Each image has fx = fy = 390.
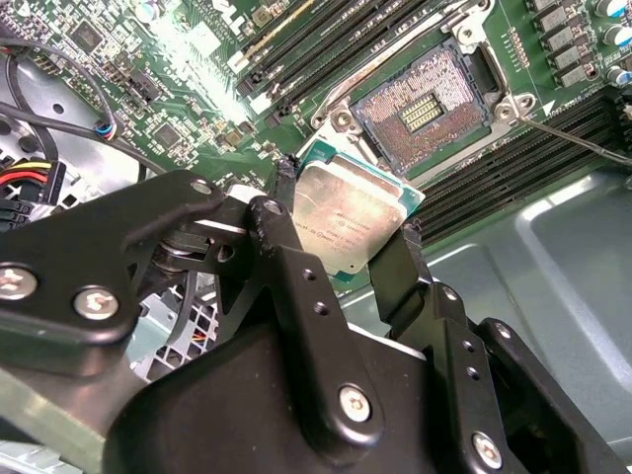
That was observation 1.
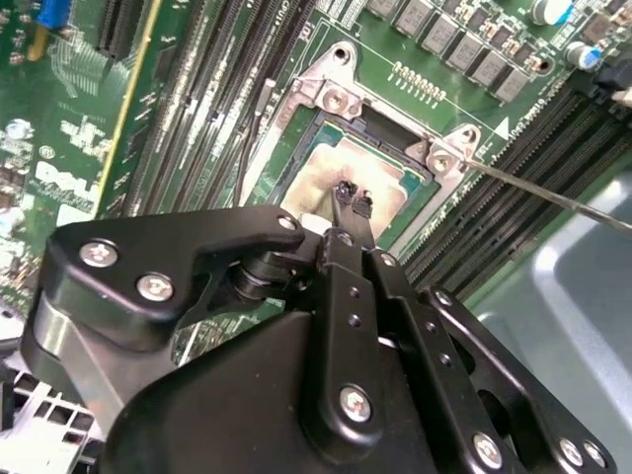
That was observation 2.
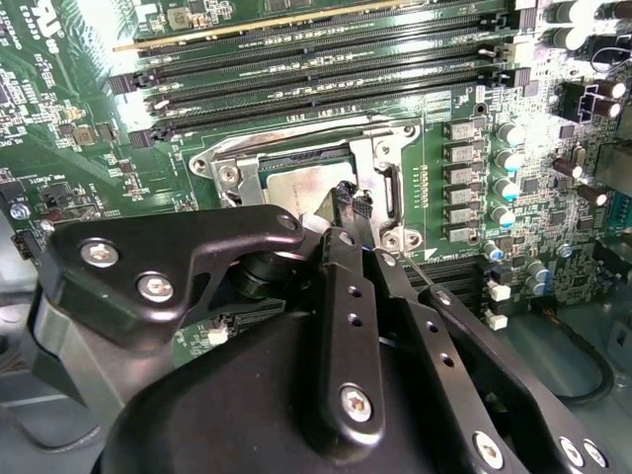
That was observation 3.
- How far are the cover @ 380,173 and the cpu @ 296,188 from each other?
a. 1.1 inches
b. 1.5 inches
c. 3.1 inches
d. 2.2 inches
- b
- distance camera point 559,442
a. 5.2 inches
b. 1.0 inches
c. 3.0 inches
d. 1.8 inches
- c
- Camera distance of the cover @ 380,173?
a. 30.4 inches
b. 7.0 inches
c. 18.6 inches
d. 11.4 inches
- b
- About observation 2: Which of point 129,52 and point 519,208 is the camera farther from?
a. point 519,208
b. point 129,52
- a
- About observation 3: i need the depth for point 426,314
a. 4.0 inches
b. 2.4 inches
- a
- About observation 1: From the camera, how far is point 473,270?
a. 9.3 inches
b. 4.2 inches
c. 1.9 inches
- a
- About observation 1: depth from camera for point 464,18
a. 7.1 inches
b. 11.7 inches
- a
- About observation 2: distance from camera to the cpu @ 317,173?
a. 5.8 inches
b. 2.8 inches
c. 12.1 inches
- a
